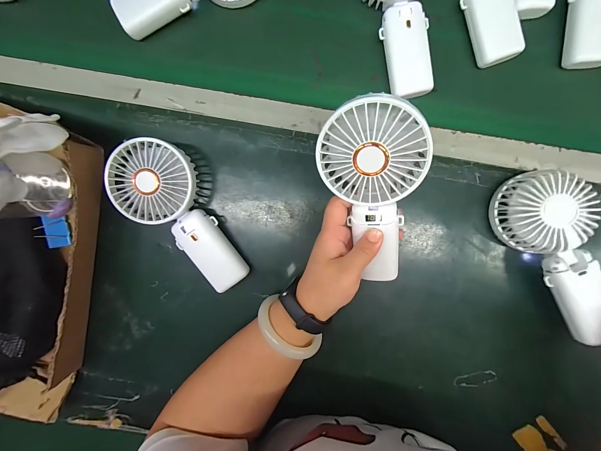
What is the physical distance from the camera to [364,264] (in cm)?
25.5

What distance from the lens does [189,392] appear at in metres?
0.291

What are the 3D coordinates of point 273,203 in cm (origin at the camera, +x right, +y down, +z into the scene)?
(-3.3, -2.7, 32.9)

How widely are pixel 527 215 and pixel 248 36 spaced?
369mm

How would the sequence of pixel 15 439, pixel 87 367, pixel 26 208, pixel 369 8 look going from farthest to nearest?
pixel 15 439
pixel 87 367
pixel 369 8
pixel 26 208

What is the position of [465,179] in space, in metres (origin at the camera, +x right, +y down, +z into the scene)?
(0.191, -0.053, 0.318)

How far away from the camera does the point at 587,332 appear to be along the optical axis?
0.924 feet

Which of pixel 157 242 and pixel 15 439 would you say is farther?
pixel 15 439

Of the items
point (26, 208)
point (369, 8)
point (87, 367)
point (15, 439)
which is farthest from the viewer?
point (15, 439)

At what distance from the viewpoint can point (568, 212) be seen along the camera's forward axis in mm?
272

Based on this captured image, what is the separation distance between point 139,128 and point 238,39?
15.8cm

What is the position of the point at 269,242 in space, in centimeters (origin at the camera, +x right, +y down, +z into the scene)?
(-3.8, 2.1, 33.2)

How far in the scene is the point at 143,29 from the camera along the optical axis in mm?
316

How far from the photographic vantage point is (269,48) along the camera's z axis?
32.5cm

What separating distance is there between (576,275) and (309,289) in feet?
0.888

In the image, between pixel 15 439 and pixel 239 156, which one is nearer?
pixel 239 156

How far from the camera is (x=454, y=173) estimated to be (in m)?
0.319

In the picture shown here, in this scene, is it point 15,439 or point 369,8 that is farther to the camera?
point 15,439

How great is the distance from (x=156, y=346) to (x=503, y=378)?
42.9 cm

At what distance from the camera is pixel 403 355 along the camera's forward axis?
338 millimetres

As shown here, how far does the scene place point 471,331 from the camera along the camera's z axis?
13.01 inches

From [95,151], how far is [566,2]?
1.820ft

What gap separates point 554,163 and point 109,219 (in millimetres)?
535
